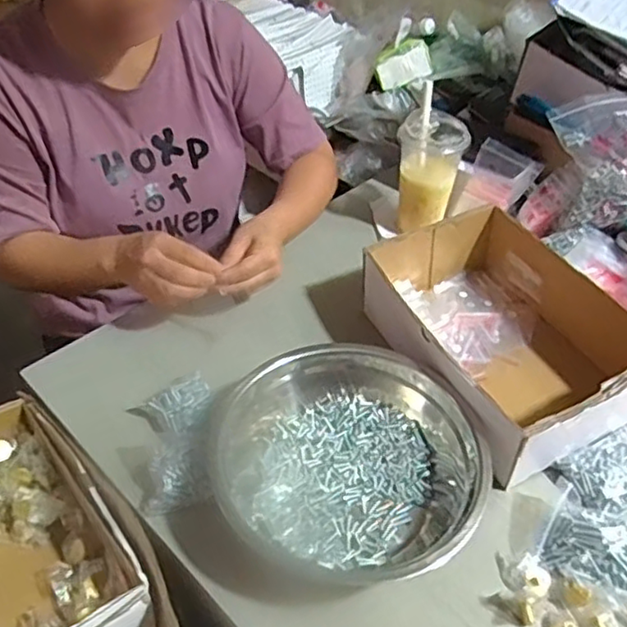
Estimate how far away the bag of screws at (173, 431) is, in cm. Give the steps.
Edge pixels: (175, 380), (192, 505)
Actual size ≈ 12.8 cm
Size in the image = sqrt((192 - 175)^2 + (505 - 380)^2) = 126 px
Focal length ≈ 630 px
Depth = focal length * actual size / size in the image = 630 * 12.8 / 126 = 64.0 cm
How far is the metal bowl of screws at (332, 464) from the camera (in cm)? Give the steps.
Edge pixels: (209, 464), (491, 464)
Actual size ≈ 27.5 cm
Size in the image = 491 - 209 = 282 px
Depth = focal length * actual size / size in the image = 630 * 27.5 / 282 = 61.4 cm
